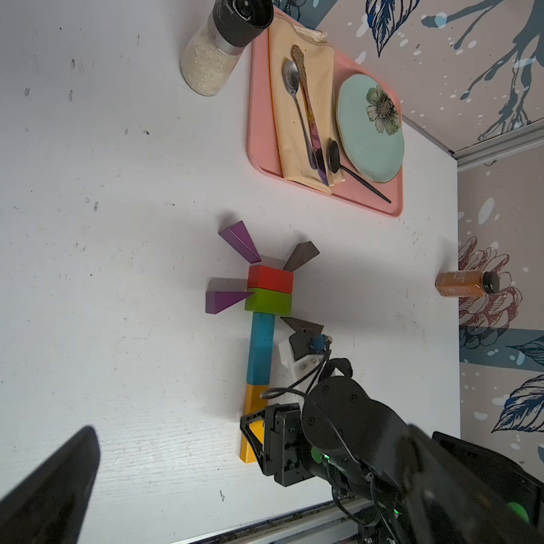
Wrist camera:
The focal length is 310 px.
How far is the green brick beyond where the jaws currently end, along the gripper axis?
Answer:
29 cm
